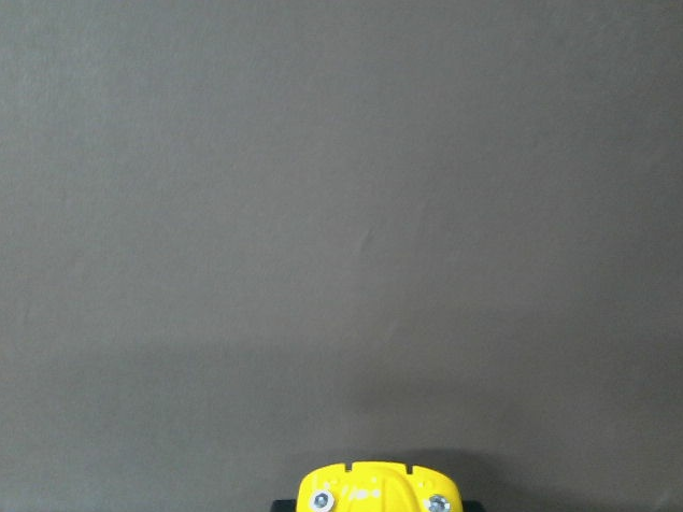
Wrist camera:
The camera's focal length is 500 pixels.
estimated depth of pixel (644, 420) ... 16.5 centimetres.
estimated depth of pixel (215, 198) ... 16.8 centimetres.
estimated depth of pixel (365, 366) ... 17.0 centimetres.
